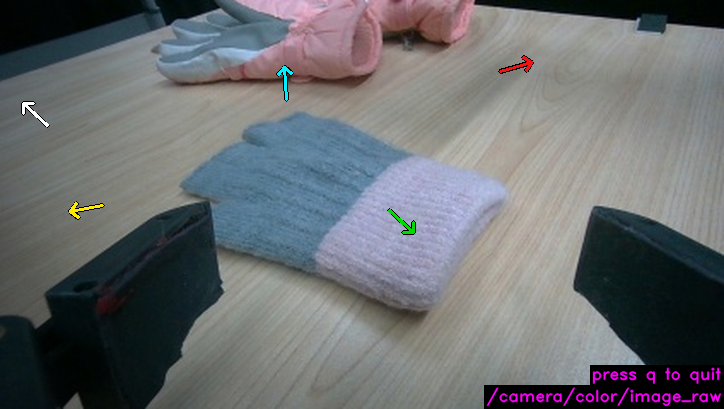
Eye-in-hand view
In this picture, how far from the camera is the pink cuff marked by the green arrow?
14.4 cm

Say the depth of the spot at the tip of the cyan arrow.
29.3 cm

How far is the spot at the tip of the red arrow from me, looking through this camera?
30.2 cm

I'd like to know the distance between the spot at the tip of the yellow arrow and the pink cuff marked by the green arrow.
19.2 cm

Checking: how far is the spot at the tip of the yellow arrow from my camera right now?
20.5 cm

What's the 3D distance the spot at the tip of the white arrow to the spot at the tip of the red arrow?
44.5 cm

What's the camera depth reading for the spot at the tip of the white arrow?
33.0 cm

